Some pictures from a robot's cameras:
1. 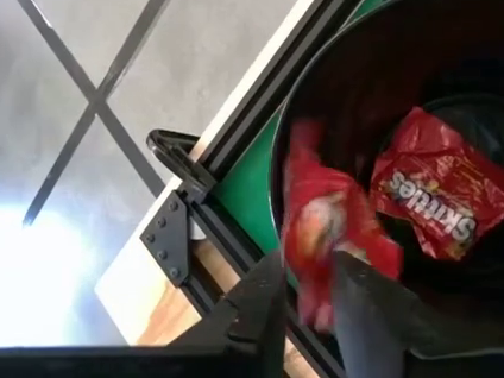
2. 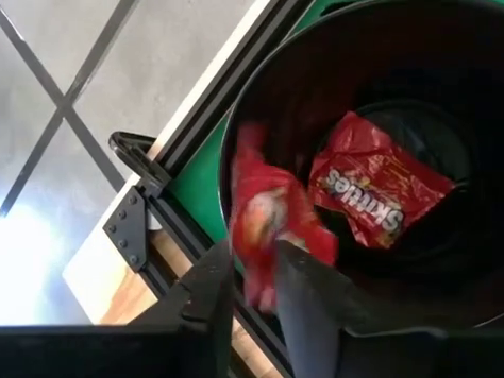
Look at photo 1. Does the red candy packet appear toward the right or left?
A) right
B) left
A
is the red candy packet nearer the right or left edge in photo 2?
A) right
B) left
A
